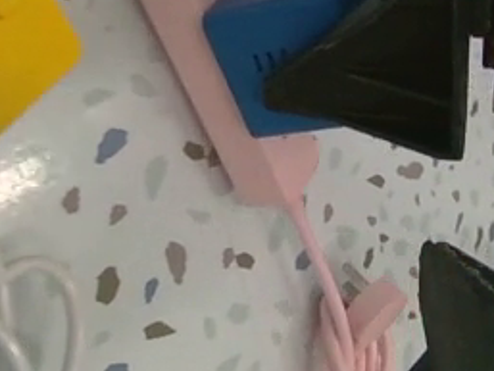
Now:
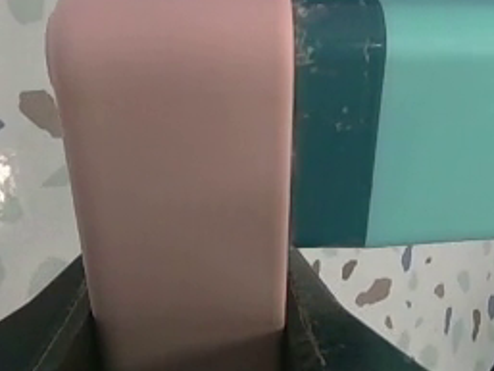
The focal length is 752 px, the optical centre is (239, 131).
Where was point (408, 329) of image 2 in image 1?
[429, 213]
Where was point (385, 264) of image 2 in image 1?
hidden
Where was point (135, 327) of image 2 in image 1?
moved
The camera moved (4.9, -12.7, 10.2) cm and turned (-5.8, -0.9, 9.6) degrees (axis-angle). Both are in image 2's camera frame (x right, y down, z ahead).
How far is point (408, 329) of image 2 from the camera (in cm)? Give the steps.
Same point in image 1: (429, 213)
Lens distortion: small
With the camera's turn undone = (429, 213) rotated by (5.8, 0.9, -9.6) degrees = (446, 103)
Parallax in y = 103 - 329 = -226 px
Pixels from centre = 103 - 131 = -28 px
Depth = (focal length · move down - pixels from centre · move ahead) / parallax = (752 · (-12.7) - (-28) · 10.2) / (-226) = (-9550.4 - (-285.6)) / (-226) = -9264.8 / (-226) = 41.0 cm
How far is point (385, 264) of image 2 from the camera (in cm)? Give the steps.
Same point in image 1: hidden, so can't triangulate
Estimated depth ≈ 39.5 cm
